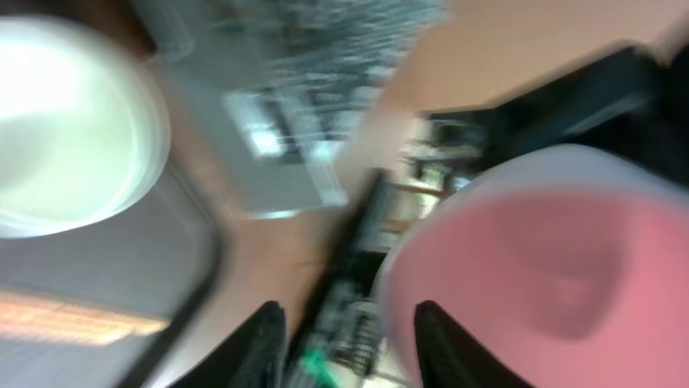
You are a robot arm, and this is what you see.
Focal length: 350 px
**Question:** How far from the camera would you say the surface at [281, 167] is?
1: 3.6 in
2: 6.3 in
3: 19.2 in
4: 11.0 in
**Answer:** 4

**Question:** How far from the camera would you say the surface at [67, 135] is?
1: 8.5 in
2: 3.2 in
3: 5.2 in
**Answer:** 3

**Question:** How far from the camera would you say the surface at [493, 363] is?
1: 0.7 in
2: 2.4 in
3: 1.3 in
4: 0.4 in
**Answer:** 2

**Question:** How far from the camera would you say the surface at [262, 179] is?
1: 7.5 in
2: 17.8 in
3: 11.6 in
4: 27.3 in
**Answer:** 3

